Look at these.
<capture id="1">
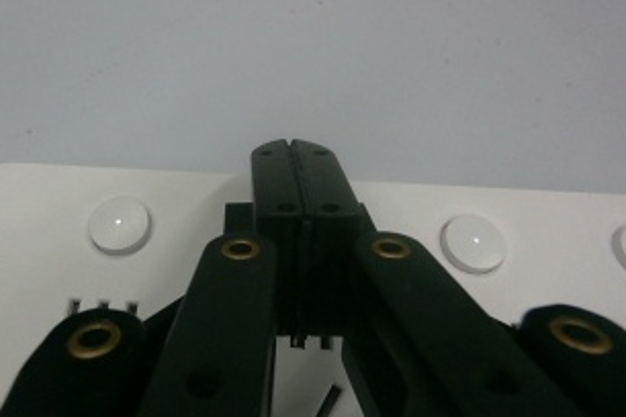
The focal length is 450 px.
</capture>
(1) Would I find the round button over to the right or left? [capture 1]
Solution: right
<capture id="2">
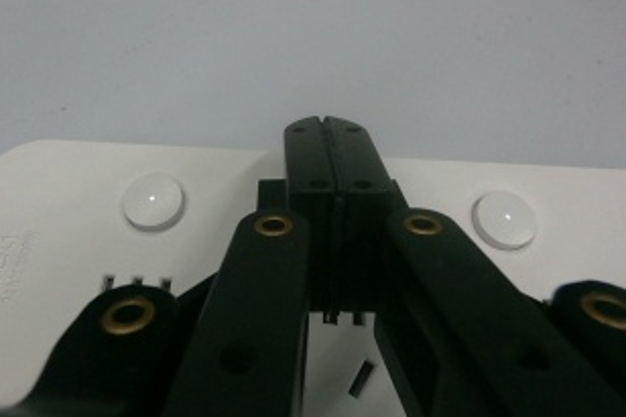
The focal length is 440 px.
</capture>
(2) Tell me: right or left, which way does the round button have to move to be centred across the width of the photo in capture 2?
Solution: left
